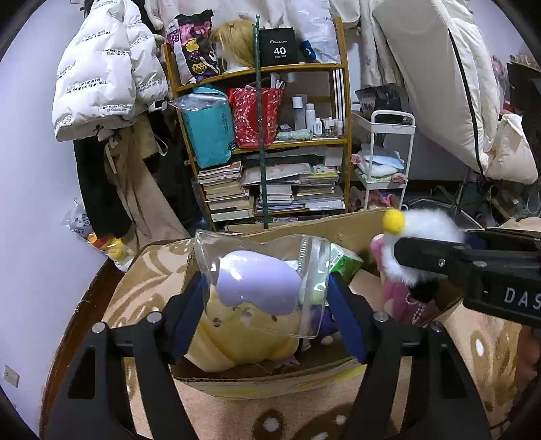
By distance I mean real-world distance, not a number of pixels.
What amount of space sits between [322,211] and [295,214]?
13.8 cm

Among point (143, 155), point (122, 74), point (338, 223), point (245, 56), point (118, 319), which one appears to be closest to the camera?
point (338, 223)

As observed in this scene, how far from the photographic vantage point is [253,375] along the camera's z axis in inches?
4.54

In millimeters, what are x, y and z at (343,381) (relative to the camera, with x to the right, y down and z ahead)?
(81, 172, 163)

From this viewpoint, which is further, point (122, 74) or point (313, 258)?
point (122, 74)

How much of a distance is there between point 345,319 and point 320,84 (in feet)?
3.582

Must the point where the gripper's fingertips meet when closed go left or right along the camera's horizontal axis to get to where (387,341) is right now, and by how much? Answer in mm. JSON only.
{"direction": "right", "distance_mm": 44}

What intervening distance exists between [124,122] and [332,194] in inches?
38.36

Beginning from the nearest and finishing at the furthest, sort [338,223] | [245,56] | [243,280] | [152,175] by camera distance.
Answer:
1. [243,280]
2. [338,223]
3. [245,56]
4. [152,175]

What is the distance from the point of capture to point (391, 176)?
0.724 m

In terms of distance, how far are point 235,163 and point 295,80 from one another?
543 millimetres

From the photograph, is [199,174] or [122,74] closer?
[122,74]

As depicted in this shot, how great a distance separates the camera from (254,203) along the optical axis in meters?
0.987

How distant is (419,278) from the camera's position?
4.14 inches

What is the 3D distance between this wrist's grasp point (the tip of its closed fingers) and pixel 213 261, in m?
0.040

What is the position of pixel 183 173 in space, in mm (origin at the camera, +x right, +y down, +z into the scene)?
(-403, -224, 930)

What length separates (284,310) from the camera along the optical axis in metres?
0.100

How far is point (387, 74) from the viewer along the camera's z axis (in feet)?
2.175

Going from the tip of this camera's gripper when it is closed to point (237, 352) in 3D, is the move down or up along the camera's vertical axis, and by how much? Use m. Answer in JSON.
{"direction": "down", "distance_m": 0.055}

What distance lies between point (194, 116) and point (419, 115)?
0.979m

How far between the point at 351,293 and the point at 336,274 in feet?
0.058

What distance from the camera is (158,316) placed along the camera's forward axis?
0.230ft

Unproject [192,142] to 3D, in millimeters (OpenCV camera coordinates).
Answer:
(-305, -316, 767)

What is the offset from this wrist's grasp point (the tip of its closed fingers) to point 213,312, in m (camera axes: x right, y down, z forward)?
(-0.037, 0.028, 0.000)

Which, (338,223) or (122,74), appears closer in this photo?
(338,223)

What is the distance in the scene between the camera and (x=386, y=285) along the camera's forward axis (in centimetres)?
16.2

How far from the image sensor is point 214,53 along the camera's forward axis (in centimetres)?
64.3
